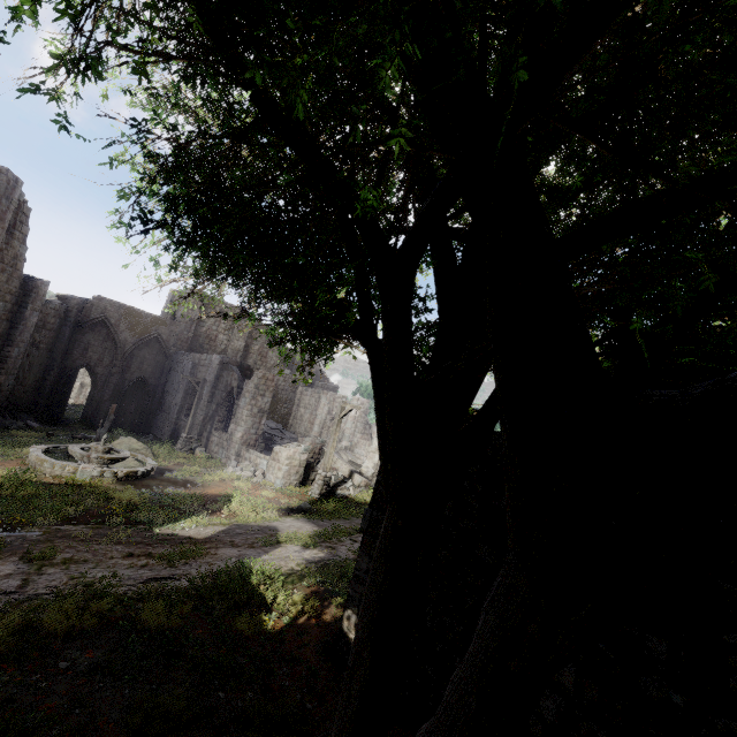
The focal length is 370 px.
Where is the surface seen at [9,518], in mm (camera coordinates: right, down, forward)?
(-8708, 3648, 8945)

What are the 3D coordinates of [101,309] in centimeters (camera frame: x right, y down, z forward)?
(-2032, -452, 2809)

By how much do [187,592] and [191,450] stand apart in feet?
60.2

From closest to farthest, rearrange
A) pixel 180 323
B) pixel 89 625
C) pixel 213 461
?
pixel 89 625 < pixel 213 461 < pixel 180 323

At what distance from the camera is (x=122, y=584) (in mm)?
7316

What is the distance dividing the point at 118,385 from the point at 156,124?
1277 inches

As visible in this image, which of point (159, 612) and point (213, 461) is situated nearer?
point (159, 612)

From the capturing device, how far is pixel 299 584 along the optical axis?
9.02 metres

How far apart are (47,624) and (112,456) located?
973 centimetres

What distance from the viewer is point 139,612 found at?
21.1 ft

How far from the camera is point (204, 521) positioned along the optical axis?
1140cm

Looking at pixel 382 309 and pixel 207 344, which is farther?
pixel 207 344

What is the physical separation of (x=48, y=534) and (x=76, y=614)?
367 centimetres

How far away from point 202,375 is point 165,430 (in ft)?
18.3

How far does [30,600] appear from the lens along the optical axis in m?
6.28

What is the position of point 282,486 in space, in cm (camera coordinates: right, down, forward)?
(-417, 574, 1792)

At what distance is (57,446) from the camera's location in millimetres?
14805

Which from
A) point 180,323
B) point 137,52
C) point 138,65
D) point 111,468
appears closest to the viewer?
point 138,65

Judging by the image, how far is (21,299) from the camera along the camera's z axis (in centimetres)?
2141

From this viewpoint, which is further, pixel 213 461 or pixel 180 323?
pixel 180 323

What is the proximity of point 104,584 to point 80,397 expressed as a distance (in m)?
50.3

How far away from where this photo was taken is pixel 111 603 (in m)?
6.48

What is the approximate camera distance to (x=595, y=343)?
355 centimetres
